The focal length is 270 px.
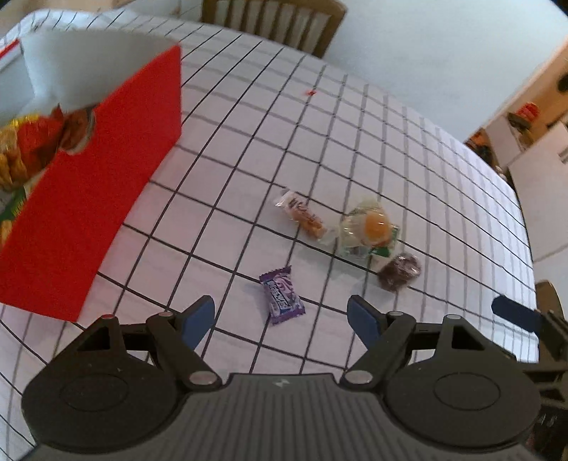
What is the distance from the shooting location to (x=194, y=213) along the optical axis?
0.216 m

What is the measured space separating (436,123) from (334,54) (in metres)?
0.557

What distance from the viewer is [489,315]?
268 millimetres

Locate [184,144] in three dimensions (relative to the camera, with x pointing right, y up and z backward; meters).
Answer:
(-0.095, 0.090, -0.239)

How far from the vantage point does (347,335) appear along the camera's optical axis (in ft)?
0.690

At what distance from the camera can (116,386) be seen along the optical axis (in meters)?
0.047

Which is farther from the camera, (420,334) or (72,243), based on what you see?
(72,243)

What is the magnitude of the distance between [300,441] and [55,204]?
0.151 m

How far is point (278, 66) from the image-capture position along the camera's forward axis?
33.0cm

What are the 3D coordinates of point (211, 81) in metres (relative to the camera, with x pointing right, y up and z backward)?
(-0.088, 0.194, -0.285)

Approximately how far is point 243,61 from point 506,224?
0.526 m

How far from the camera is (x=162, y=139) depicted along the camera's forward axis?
206 millimetres

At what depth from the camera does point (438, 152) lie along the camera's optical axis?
36.0 cm

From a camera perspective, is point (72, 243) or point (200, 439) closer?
point (200, 439)

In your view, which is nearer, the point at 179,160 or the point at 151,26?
the point at 179,160

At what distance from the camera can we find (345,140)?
0.986 feet

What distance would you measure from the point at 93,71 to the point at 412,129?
0.438 metres

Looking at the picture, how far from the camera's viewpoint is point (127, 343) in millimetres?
78

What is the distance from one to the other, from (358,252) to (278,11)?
83.0 cm

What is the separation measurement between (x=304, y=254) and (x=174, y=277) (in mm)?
110

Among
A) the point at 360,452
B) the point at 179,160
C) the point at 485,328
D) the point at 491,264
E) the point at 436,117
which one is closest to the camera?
the point at 360,452

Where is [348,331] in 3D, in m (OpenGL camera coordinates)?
(0.057, -0.081, -0.212)

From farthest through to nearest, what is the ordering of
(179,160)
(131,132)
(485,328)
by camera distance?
(485,328) > (179,160) > (131,132)
